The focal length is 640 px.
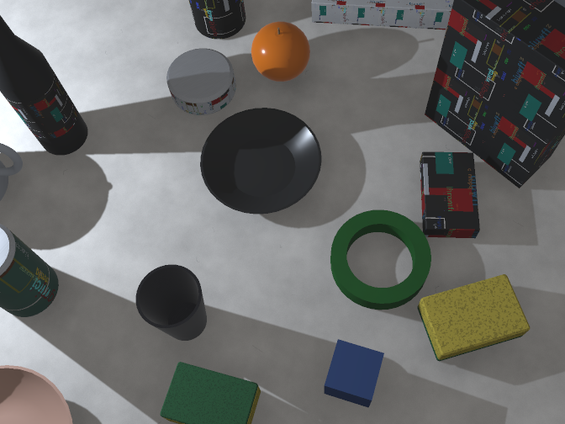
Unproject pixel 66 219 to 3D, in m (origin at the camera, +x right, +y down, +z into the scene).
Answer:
(-0.259, 0.009, 0.780)

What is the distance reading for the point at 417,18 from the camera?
0.85 m

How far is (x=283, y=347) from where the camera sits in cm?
70.0

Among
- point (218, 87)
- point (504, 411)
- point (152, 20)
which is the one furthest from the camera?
point (152, 20)

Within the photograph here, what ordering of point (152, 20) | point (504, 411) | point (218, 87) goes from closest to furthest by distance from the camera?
point (504, 411) → point (218, 87) → point (152, 20)

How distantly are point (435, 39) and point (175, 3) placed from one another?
0.37 meters

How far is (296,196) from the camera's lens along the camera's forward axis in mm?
753

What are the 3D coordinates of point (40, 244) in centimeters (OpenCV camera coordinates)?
(-28.4, 3.8, 76.8)

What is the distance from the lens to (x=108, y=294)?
73.7 cm

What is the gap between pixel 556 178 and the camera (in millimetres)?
766

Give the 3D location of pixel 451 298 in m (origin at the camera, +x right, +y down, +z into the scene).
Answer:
(0.179, 0.092, 0.681)

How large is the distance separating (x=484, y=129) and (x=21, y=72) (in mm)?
511

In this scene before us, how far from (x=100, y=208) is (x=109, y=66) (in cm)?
21.0

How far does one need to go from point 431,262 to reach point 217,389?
0.909 feet

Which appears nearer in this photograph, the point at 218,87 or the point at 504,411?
the point at 504,411

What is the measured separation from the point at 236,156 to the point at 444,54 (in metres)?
0.27

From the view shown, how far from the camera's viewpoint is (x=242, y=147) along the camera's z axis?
2.637ft

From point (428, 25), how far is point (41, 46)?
1.732 ft

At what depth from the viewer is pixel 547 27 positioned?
0.60 metres

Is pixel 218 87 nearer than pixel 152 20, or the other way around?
pixel 218 87

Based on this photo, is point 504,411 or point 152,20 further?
point 152,20

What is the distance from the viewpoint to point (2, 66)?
673mm

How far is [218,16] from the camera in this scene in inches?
32.88
